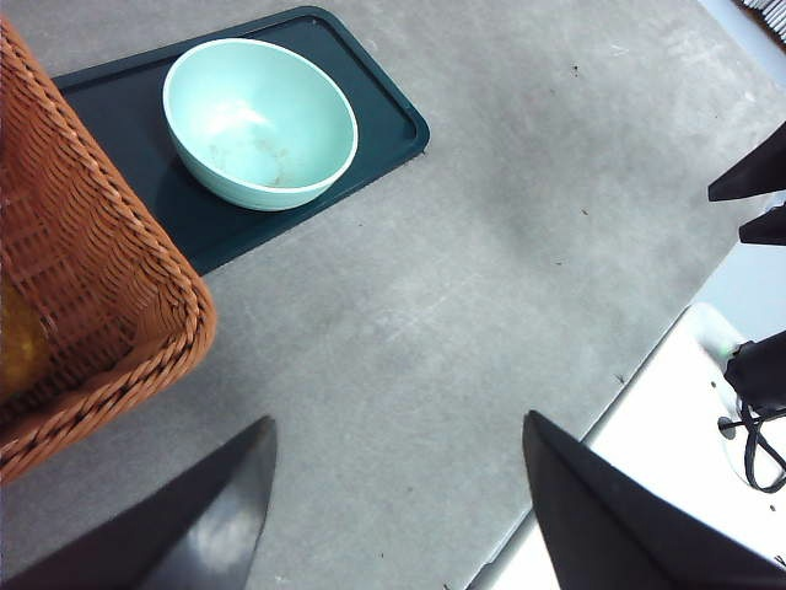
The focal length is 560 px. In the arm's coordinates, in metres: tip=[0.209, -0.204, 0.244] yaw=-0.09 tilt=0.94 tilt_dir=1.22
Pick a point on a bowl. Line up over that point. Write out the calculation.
Bowl: at (263, 128)
Where the gripper would land: (267, 551)
Error right in the image ≈ -0.041 m
Error up in the image ≈ 0.282 m
Image right, in the arm's axes = (cos(yaw), sin(yaw)) = (cos(-0.09), sin(-0.09)) = (0.996, -0.090)
Image up, in the arm's axes = (-sin(yaw), cos(yaw)) = (0.090, 0.996)
Move = error right × image right + error up × image up = -0.041 × (0.996, -0.090) + 0.282 × (0.090, 0.996) = (-0.015, 0.285) m
New position = tip + move = (0.209, -0.204) + (-0.015, 0.285) = (0.194, 0.081) m
Length of the move = √((-0.015)² + 0.285²) = 0.285 m
Lined up to begin with (within 0.02 m)? 0.285 ≥ 0.02, so no
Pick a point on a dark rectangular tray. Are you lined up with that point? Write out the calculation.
Dark rectangular tray: at (116, 97)
Where the gripper would land: (267, 551)
Error right in the image ≈ -0.138 m
Error up in the image ≈ 0.277 m
Image right, in the arm's axes = (cos(yaw), sin(yaw)) = (cos(-0.09), sin(-0.09)) = (0.996, -0.090)
Image up, in the arm's axes = (-sin(yaw), cos(yaw)) = (0.090, 0.996)
Move = error right × image right + error up × image up = -0.138 × (0.996, -0.090) + 0.277 × (0.090, 0.996) = (-0.113, 0.288) m
New position = tip + move = (0.209, -0.204) + (-0.113, 0.288) = (0.096, 0.084) m
Length of the move = √((-0.113)² + 0.288²) = 0.309 m
Lined up (within 0.02 m)? 0.309 ≥ 0.02, so no
